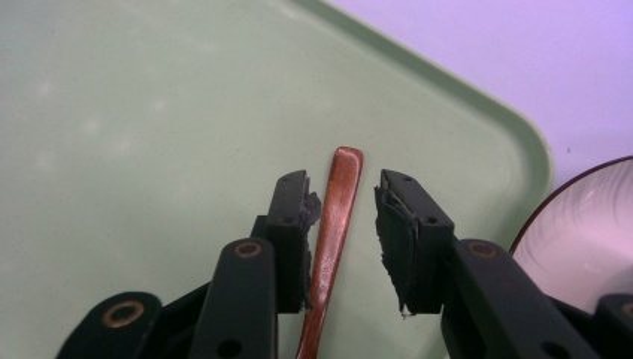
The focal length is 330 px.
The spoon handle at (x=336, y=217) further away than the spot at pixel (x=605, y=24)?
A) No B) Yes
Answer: A
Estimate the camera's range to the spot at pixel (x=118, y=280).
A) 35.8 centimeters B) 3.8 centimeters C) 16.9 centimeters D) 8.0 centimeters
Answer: C
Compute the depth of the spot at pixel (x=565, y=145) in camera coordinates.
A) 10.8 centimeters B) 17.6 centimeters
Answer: B
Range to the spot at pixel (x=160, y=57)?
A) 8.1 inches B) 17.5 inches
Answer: A
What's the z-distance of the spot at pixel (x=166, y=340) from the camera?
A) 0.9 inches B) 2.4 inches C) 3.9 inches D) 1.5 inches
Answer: B
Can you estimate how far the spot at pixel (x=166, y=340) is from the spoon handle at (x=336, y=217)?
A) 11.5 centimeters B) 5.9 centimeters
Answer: A
